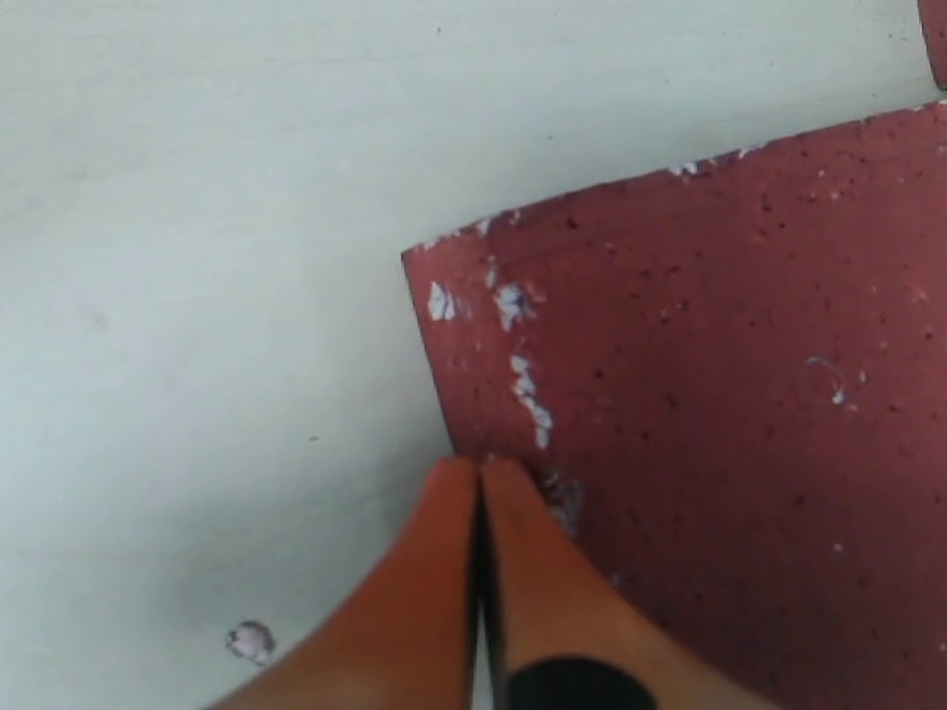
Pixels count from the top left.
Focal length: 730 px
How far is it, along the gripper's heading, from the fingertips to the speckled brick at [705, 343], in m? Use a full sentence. Counting only the direction the gripper points, the speckled brick at [705, 343] is ahead of the jaw tips by 0.008 metres.
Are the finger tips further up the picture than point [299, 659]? Yes.
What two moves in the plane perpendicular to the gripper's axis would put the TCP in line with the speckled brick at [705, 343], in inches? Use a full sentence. The in-plane displacement from the gripper axis to the speckled brick at [705, 343] amounts to 1.4 inches right and 1.1 inches up.
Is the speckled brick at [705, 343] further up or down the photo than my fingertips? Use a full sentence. In the photo, the speckled brick at [705, 343] appears further up.
